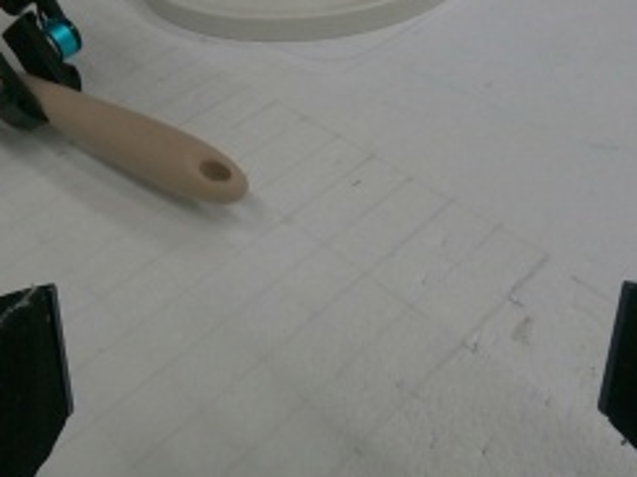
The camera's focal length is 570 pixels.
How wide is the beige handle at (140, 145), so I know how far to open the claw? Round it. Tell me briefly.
Best guess: 2 cm.
